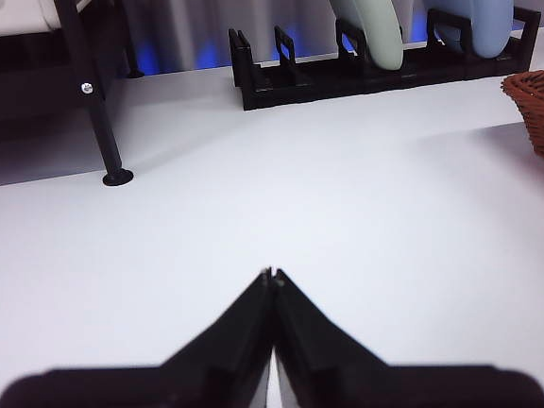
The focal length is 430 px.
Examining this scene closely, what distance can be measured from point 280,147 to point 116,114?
25.1 centimetres

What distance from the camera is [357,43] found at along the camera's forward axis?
558 millimetres

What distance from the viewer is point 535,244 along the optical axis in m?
0.299

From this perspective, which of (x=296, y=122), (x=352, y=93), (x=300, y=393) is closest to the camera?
(x=300, y=393)

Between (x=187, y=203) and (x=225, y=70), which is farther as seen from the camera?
(x=225, y=70)

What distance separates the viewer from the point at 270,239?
1.065 ft

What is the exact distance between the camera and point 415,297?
26.7cm

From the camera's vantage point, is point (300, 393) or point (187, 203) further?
point (187, 203)

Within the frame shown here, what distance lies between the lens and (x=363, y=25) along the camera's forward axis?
0.519 metres

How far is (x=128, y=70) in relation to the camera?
71.5 cm

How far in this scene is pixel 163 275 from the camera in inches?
11.76

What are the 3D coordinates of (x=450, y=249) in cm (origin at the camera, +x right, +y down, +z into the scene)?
(12.4, 3.2, 30.1)

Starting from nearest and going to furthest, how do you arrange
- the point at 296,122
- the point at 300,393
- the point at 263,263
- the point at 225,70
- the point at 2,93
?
1. the point at 300,393
2. the point at 263,263
3. the point at 2,93
4. the point at 296,122
5. the point at 225,70

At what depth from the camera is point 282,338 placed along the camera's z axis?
0.099 meters

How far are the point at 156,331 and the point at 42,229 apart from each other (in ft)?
0.544

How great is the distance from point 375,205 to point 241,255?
0.395 ft

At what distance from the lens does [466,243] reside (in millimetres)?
305

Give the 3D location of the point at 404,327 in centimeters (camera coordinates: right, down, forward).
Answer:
(7.6, 7.1, 24.9)

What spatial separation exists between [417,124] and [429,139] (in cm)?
4.0

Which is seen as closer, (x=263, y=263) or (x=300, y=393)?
(x=300, y=393)

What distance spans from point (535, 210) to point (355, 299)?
0.566 ft

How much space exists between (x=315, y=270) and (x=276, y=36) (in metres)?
0.425

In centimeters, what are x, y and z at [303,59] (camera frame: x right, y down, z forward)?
(5.5, -25.0, 74.1)
